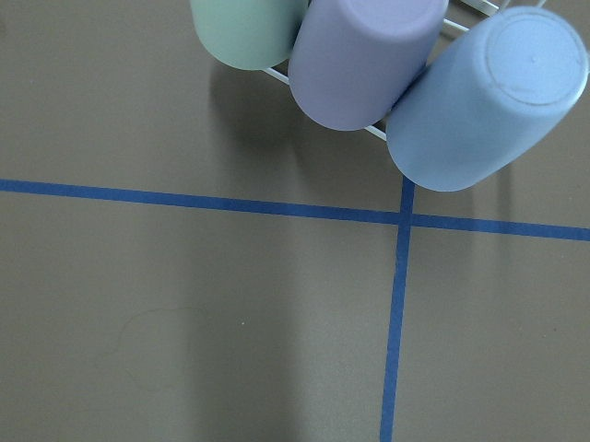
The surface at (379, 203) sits 34.8 cm from the camera.
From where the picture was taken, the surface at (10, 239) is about 36.7 cm away.
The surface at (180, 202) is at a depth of 35.8 cm.
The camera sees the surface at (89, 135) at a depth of 36.2 cm.
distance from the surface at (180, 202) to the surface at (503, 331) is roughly 28.5 cm
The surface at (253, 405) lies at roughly 35.4 cm from the camera.
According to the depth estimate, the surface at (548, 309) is 33.9 cm from the camera.
